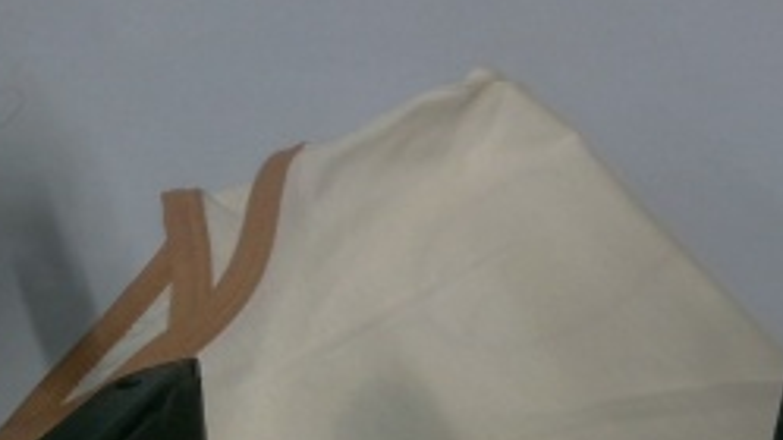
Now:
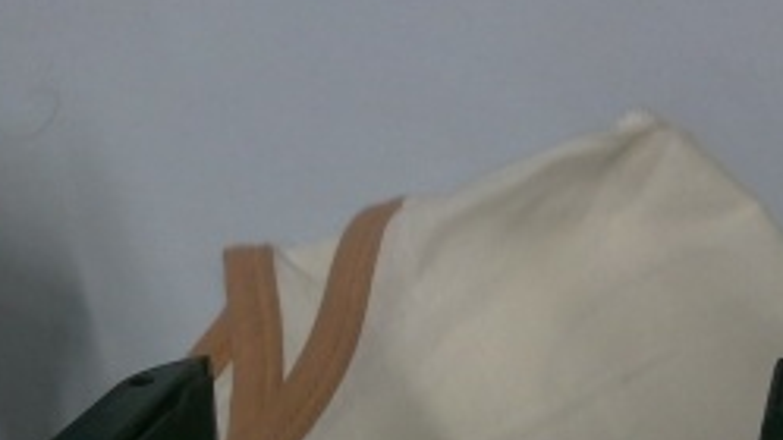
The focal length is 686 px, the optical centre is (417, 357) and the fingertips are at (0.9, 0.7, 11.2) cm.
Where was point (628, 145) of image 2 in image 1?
[476, 92]
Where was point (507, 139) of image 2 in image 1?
[385, 95]
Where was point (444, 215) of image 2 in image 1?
[335, 154]
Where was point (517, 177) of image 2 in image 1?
[392, 123]
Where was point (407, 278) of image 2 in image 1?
[307, 203]
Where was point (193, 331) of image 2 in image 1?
[140, 259]
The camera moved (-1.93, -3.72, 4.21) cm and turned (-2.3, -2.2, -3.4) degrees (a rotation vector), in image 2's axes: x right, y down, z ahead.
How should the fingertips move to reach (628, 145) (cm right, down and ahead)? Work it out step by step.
In image 1: (476, 92)
Lens distortion: small
Without the rotation = (476, 92) rotated by (2.3, 2.2, 3.4) degrees = (521, 63)
Disparity in x = 521 − 628 = -107 px
Pixels from centre = 521 − 417 = 104 px
Depth = (focal length × move right − pixels from centre × move ahead) ÷ disparity = (686 × (-1.93) − 104 × 4.21) ÷ (-107) = (-1323.98 − 437.84) ÷ (-107) = -1761.82 ÷ (-107) = 16.5 cm
Right of the camera = (x − centre x) × depth ÷ focal length = (628 − 417) × 16.5 ÷ 686 = 5.1 cm
Down from the camera = (y − centre y) × depth ÷ focal length = (145 − 357) × 16.5 ÷ 686 = -5.1 cm
Offset = (right, down, depth) − fingertips = (5.1, -5.1, 16.5) − (0.9, 0.7, 11.2) = (4.2, -5.8, 5.3) cm
Between the fingers? no
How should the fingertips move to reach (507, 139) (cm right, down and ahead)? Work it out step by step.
In image 1: (385, 95)
Lens distortion: small
Without the rotation = (385, 95) rotated by (2.3, 2.2, 3.4) degrees = (428, 62)
Disparity in x = 428 − 507 = -79 px
Pixels from centre = 428 − 417 = 11 px
Depth = (focal length × move right − pixels from centre × move ahead) ÷ disparity = (686 × (-1.93) − 11 × 4.21) ÷ (-79) = (-1323.98 − 46.31) ÷ (-79) = -1370.29 ÷ (-79) = 17.3 cm
Right of the camera = (x − centre x) × depth ÷ focal length = (507 − 417) × 17.3 ÷ 686 = 2.3 cm
Down from the camera = (y − centre y) × depth ÷ focal length = (139 − 357) × 17.3 ÷ 686 = -5.5 cm
Offset = (right, down, depth) − fingertips = (2.3, -5.5, 17.3) − (0.9, 0.7, 11.2) = (1.4, -6.2, 6.1) cm
Between the fingers? no
